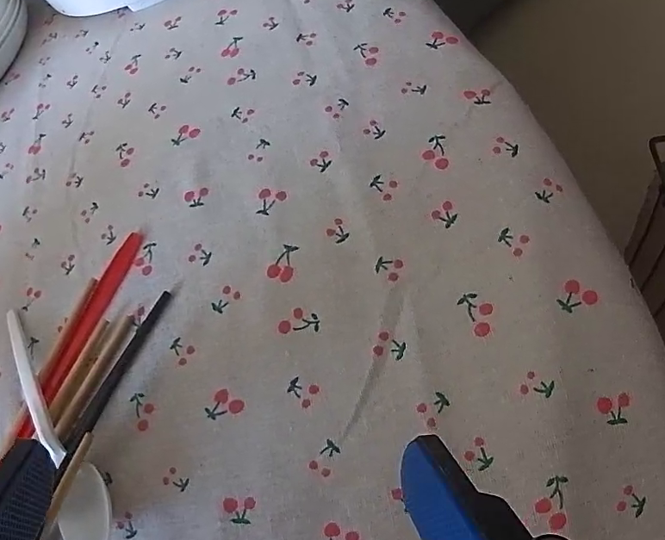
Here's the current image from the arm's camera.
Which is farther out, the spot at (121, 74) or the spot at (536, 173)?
The spot at (121, 74), by depth.
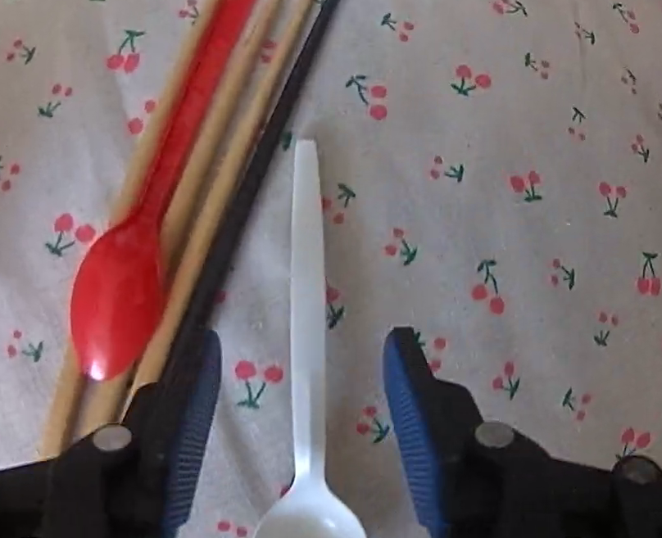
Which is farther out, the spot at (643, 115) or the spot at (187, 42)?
The spot at (643, 115), by depth.
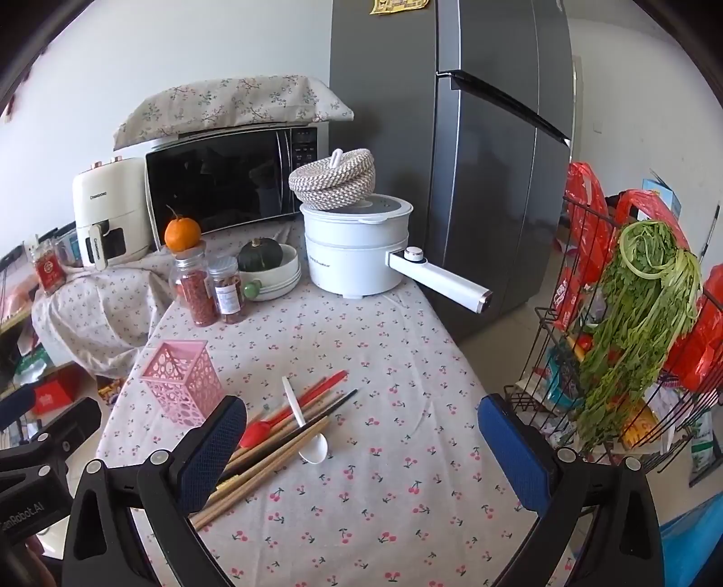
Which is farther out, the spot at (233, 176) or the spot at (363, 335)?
The spot at (233, 176), by depth.
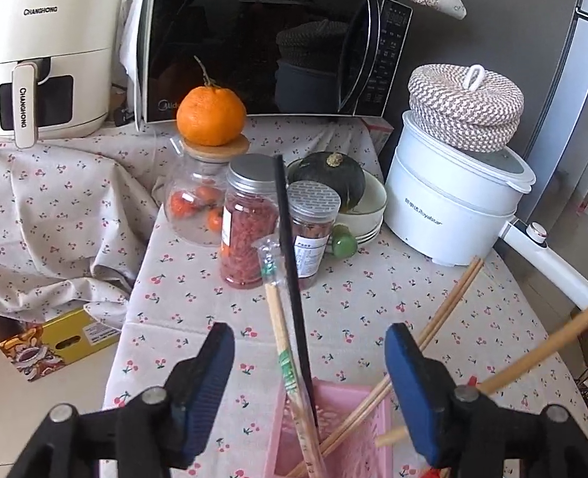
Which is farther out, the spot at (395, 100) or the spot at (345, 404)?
The spot at (395, 100), by depth.
